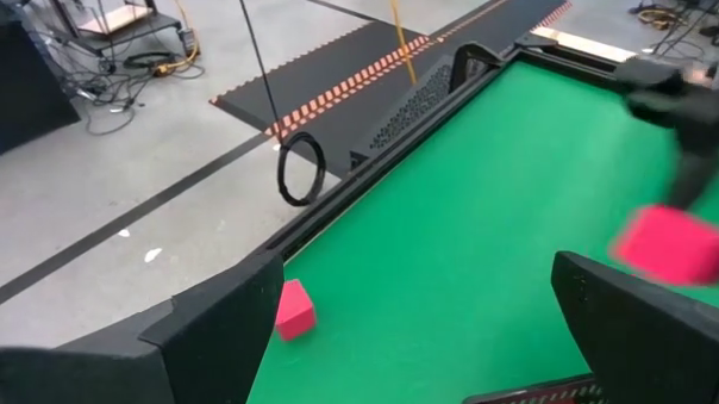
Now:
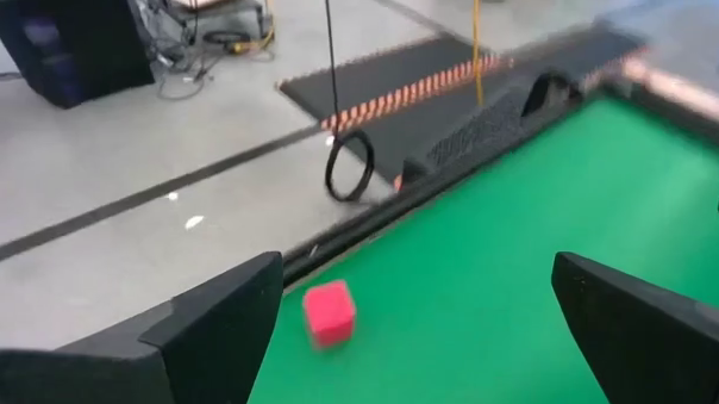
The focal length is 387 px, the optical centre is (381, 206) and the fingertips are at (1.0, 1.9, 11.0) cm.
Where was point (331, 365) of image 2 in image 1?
[298, 354]
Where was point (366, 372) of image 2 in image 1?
[333, 356]
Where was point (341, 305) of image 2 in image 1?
[297, 302]
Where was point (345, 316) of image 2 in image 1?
[303, 311]
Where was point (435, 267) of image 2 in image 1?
[385, 248]
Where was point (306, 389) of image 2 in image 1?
[278, 382]
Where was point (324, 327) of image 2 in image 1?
[284, 323]
